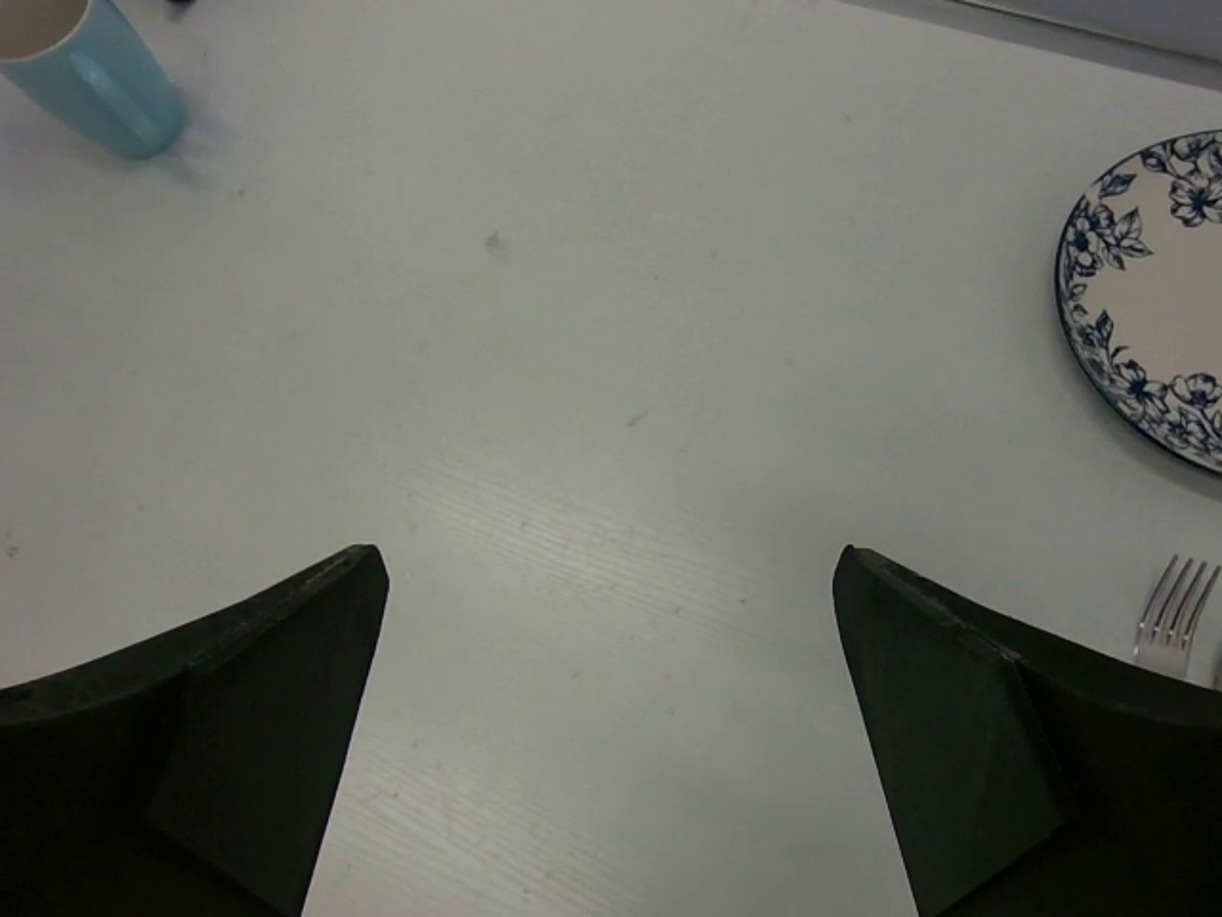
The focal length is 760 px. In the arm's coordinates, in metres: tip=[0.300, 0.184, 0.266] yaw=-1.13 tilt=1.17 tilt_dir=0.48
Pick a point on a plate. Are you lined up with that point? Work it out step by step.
Plate: at (1156, 287)
Going straight down, the gripper lands at: (664, 647)
Error right in the image ~ 0.282 m
Error up in the image ~ 0.193 m
Image right, in the arm's axes = (cos(yaw), sin(yaw)) = (cos(-1.13), sin(-1.13)) = (0.427, -0.904)
Image up, in the arm's axes = (-sin(yaw), cos(yaw)) = (0.904, 0.427)
Move = error right * image right + error up * image up = 0.282 * (0.427, -0.904) + 0.193 * (0.904, 0.427) = (0.295, -0.173) m
Goal = tip + move = (0.300, 0.184) + (0.295, -0.173) = (0.595, 0.011) m
Length of the move = sqrt(0.295**2 + (-0.173)**2) = 0.342 m
Lined up (within 0.02 m)? 0.342 >= 0.02, so no
